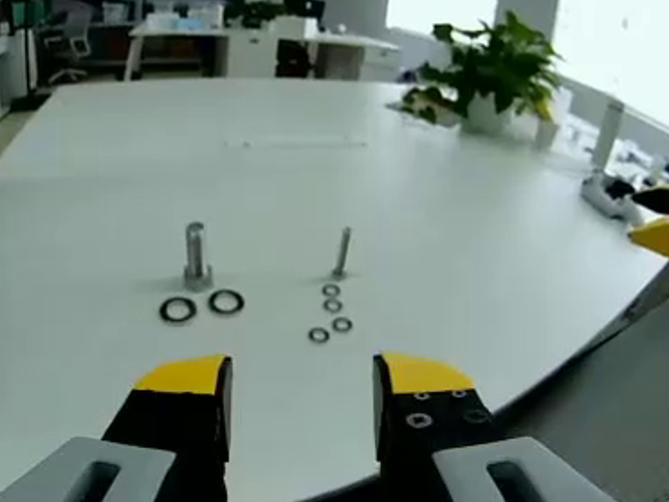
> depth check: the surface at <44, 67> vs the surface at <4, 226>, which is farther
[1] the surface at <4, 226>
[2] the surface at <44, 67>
2
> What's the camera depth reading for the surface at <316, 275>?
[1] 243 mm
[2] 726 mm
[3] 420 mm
3
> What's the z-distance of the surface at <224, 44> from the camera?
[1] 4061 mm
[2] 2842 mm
2
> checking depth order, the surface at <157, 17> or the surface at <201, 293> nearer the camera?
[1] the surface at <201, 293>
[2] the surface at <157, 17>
1
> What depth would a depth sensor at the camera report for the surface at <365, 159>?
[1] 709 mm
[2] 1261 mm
1
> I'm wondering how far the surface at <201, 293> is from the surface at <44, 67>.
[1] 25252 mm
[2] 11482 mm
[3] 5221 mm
3
